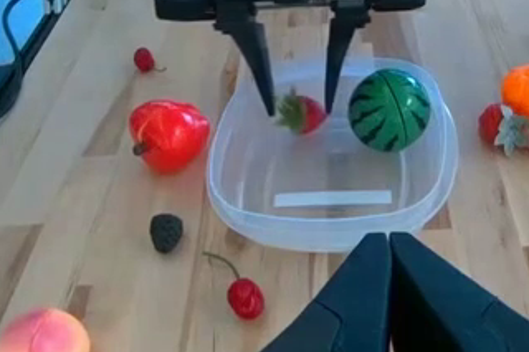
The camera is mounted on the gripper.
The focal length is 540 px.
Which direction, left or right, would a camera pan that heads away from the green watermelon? left
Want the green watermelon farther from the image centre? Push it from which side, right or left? left
